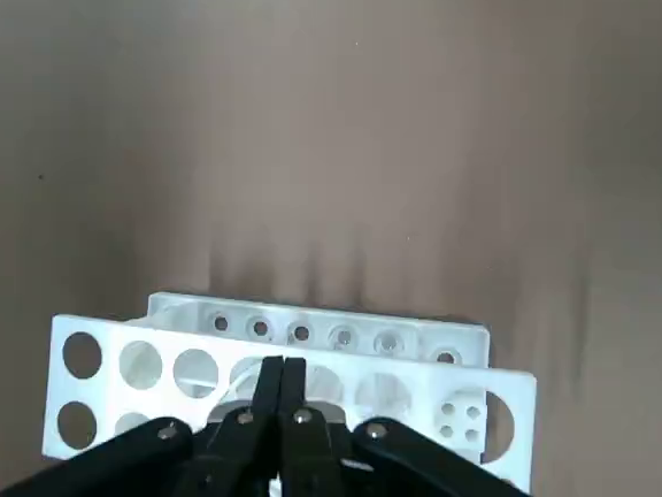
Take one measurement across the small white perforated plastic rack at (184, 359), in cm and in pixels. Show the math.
Physical size ≈ 21.8 cm
Opposite edges: (49, 371), (533, 405)
Apparent size = √((533 − 49)² + (405 − 371)²) = 485 px
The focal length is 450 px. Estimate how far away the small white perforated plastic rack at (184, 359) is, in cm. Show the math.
Distance = focal length × physical size / apparent size = 450 × 21.8 / 485 = 20.2 cm
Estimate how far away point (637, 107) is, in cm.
25.5
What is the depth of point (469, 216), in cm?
27.1
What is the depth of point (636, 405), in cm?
25.2
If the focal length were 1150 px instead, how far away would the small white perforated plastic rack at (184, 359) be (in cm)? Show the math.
Distance = focal length × physical size / apparent size = 1150 × 21.8 / 485 = 51.7 cm
